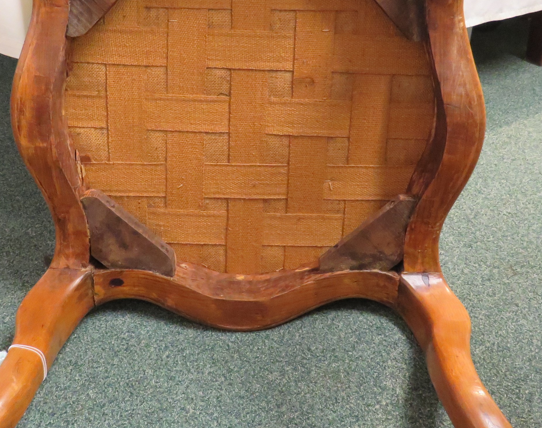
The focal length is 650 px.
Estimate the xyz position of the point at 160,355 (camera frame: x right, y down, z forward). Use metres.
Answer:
(-0.14, 0.18, 0.84)

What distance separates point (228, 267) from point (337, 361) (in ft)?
0.61

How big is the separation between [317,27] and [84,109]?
11.5 inches

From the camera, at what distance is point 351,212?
840mm

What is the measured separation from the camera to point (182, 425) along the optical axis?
2.44 ft

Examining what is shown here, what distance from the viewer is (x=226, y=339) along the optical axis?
86 centimetres

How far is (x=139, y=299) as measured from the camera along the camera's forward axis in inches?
35.9

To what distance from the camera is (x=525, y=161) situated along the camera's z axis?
1.33m

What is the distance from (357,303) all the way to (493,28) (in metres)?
1.33

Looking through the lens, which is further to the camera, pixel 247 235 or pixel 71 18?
pixel 247 235

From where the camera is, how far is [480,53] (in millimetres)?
1789

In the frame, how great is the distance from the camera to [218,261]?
867 millimetres

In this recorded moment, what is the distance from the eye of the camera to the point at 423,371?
2.72ft

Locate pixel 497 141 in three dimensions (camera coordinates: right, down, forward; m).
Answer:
(0.48, -0.16, 1.39)

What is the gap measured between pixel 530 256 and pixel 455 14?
501 mm

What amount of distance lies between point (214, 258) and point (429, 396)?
32 centimetres

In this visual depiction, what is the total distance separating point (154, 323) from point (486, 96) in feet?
3.47

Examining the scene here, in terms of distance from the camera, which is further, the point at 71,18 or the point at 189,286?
the point at 189,286

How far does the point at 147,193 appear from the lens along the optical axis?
820mm

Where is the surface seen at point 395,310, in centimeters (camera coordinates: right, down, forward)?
(17, 13, 90)
